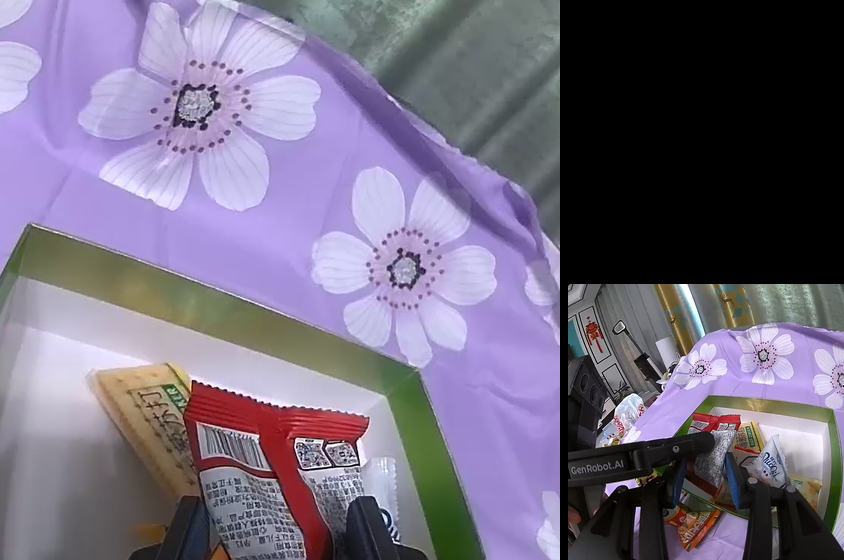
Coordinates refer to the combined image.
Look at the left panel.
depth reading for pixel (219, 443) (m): 0.11
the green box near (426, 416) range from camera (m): 0.29
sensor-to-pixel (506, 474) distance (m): 0.42
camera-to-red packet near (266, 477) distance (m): 0.11
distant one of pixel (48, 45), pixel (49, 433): pixel (48, 45)
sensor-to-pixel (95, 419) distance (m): 0.22
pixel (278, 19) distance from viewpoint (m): 0.42
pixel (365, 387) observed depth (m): 0.32
